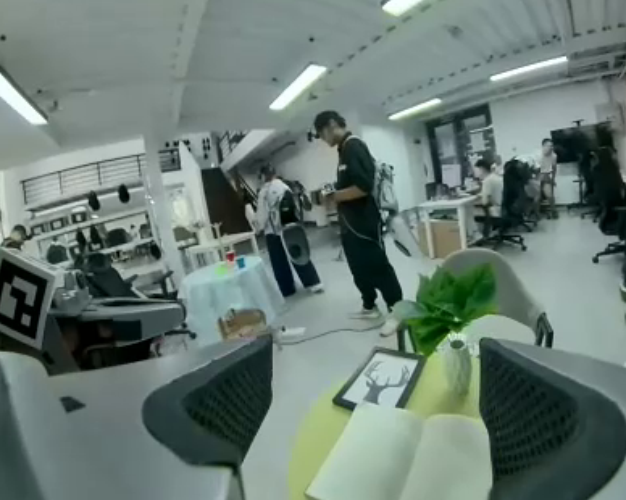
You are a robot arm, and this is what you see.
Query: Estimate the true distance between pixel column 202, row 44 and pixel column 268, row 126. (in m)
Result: 2.63 m.
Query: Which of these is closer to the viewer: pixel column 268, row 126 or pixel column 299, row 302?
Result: Pixel column 299, row 302.
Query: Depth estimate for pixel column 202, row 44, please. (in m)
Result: 2.04 m.
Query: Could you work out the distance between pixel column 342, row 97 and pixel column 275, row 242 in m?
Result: 3.23 m.
